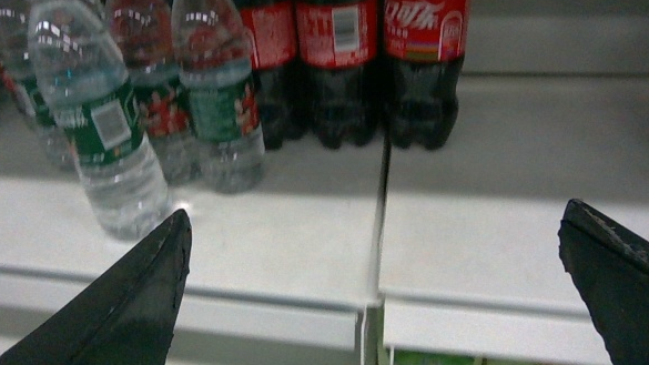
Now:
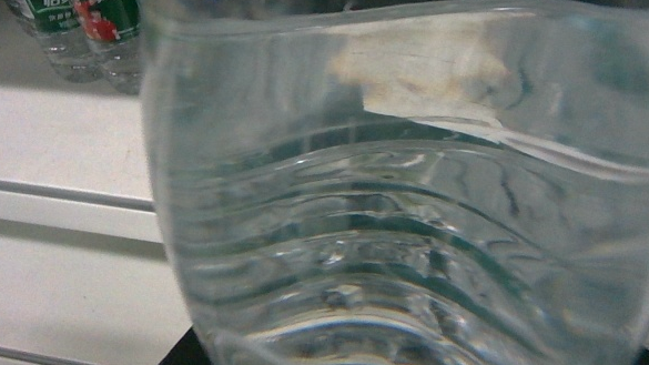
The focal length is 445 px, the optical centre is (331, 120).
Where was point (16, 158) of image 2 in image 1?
[2, 242]
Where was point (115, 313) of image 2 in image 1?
out of view
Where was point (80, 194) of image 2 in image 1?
[58, 274]
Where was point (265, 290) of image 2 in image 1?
on the gripper
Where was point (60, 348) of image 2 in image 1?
out of view
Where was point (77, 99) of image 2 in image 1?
[66, 187]
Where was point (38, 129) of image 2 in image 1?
[27, 215]
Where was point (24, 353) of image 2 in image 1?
out of view
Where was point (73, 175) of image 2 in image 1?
[54, 256]
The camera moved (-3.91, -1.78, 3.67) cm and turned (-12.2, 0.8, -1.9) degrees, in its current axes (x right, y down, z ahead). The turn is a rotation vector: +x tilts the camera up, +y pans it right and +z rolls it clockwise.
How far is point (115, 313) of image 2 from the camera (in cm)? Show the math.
Same point in image 1: out of view, so can't triangulate
Depth ≈ 52.5 cm
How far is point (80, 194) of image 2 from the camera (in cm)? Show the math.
Same point in image 1: (58, 274)
Lens distortion: small
Without the rotation = (58, 274) rotated by (12.2, -0.8, 1.9) degrees = (59, 166)
Shift in y = 166 - 194 = -28 px
Pixels from centre = 166 - 120 = 46 px
Depth = (focal length · move down - pixels from centre · move ahead) / shift = (445 · (-1.78) - 46 · 3.67) / (-28) = (-792.1 - 168.82) / (-28) = -960.92 / (-28) = 34.3 cm
